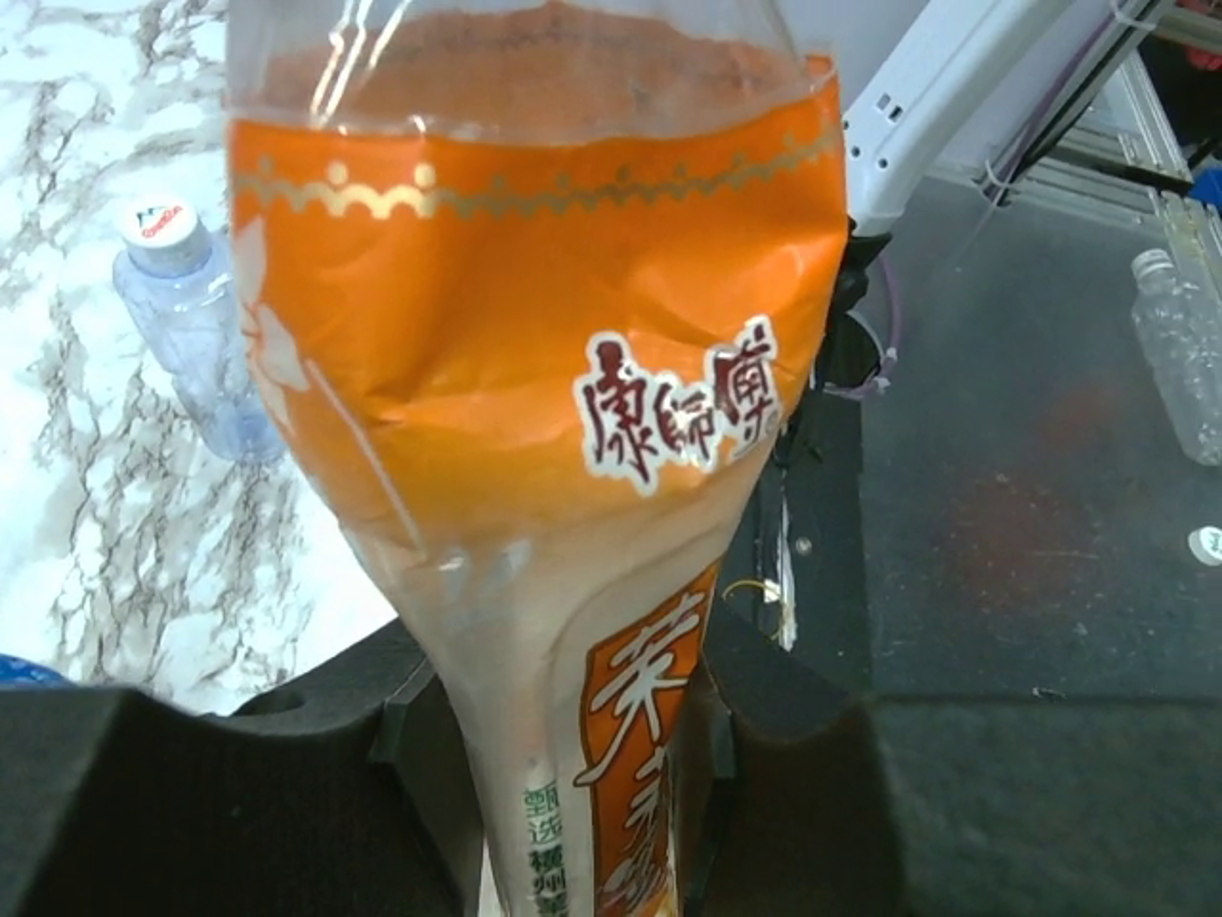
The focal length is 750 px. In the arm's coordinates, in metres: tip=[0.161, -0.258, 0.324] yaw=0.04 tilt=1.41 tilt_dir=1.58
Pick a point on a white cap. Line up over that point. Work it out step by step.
White cap: at (167, 239)
Where the gripper would land: (583, 562)
Gap right in the picture ≈ -0.166 m
Gap up in the picture ≈ 0.186 m
Picture right, in the arm's axes = (cos(yaw), sin(yaw)) = (cos(0.04), sin(0.04)) = (0.999, 0.040)
Picture up, in the arm's axes = (-sin(yaw), cos(yaw)) = (-0.040, 0.999)
Move = gap right * picture right + gap up * picture up = -0.166 * (0.999, 0.040) + 0.186 * (-0.040, 0.999) = (-0.173, 0.179) m
Goal = tip + move = (0.161, -0.258) + (-0.173, 0.179) = (-0.012, -0.079) m
Distance to move = sqrt((-0.173)^2 + 0.179^2) = 0.249 m
Lined up before moving (within 0.02 m)? 0.249 >= 0.02, so no
